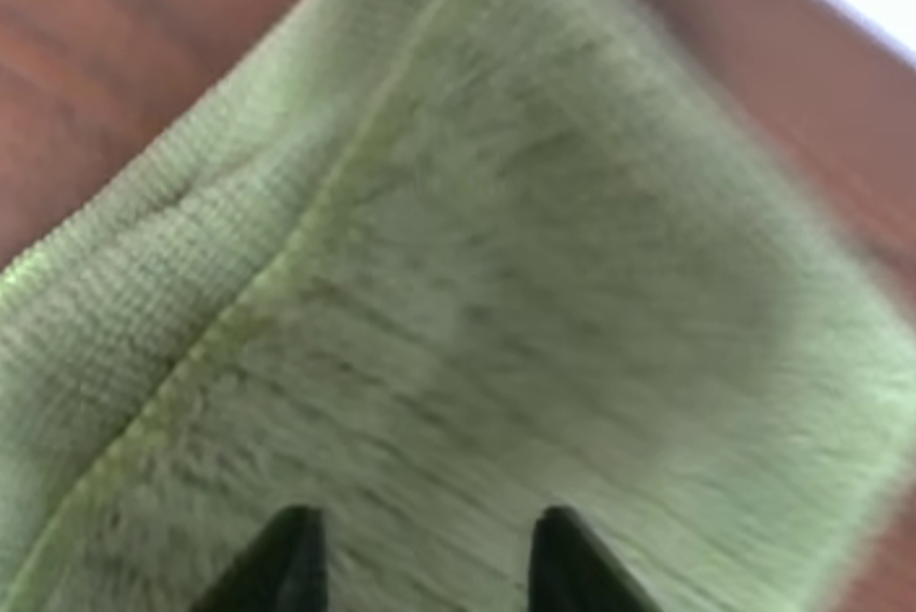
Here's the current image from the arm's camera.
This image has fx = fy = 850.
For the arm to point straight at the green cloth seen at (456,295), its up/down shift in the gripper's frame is 1.8 inches down.
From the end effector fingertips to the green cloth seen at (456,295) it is 5.9 inches.
